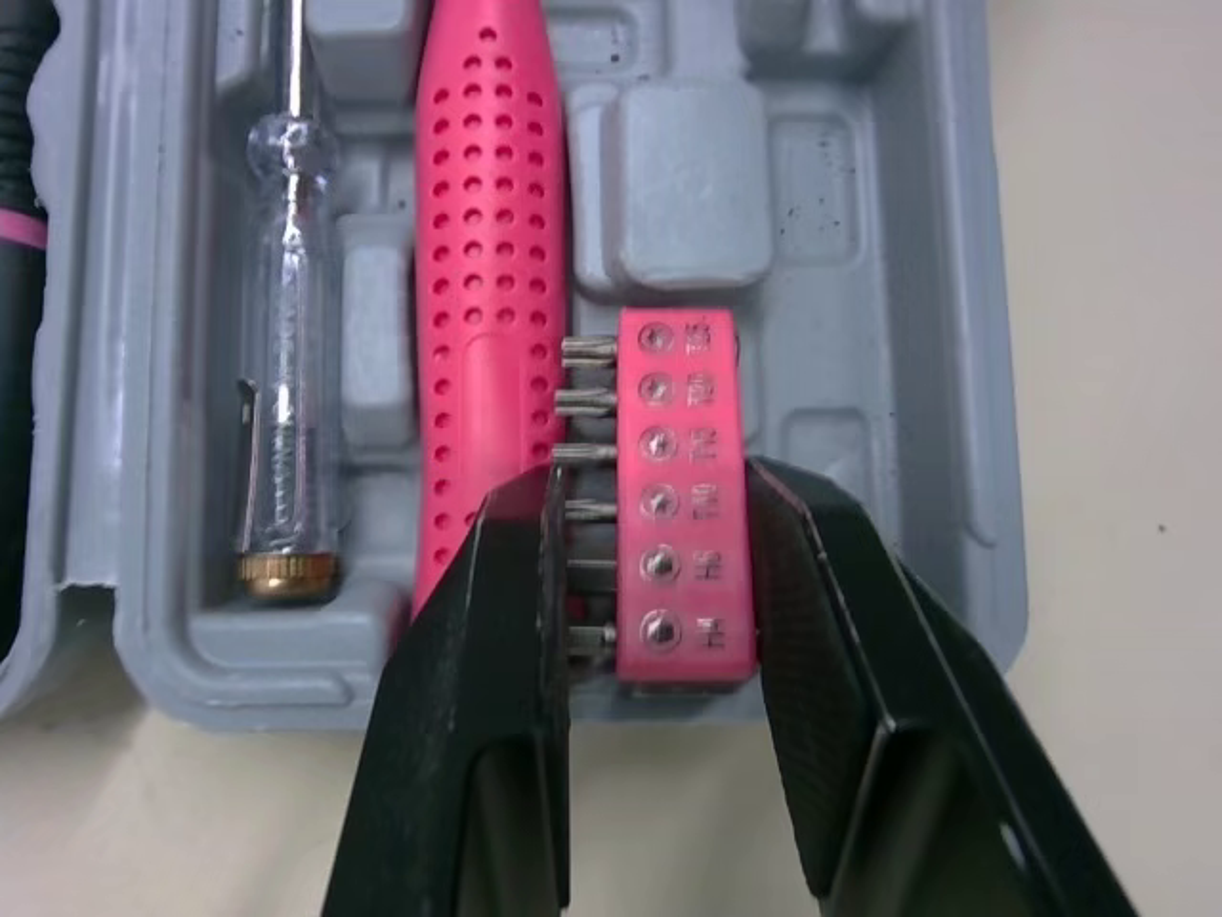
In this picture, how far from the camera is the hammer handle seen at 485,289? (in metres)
0.10 m

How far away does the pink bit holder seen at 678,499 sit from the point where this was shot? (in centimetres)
9 cm

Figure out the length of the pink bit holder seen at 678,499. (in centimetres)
5 cm

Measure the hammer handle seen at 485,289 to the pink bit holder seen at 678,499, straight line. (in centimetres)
4 cm

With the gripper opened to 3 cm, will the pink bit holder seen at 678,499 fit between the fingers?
yes

